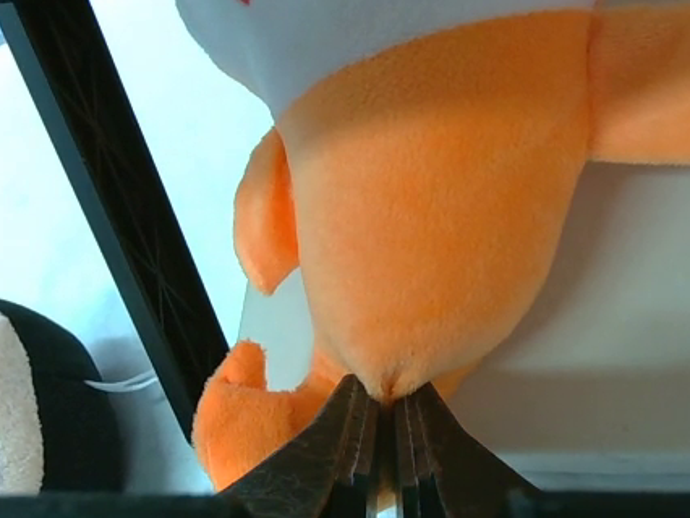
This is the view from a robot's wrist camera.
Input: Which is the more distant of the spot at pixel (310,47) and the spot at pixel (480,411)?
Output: The spot at pixel (480,411).
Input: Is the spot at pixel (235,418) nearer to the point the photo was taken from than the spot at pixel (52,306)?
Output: Yes.
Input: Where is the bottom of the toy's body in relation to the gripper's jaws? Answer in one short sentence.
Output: It is at the tips of the two dark jaws, which meet at the fabric.
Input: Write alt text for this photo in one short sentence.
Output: A robot gripper with dark jaws pinches the lower end of an orange and white plush toy.
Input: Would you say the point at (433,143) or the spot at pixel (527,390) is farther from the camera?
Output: The spot at pixel (527,390).
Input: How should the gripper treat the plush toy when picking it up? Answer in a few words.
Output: Pinch the soft fabric gently.
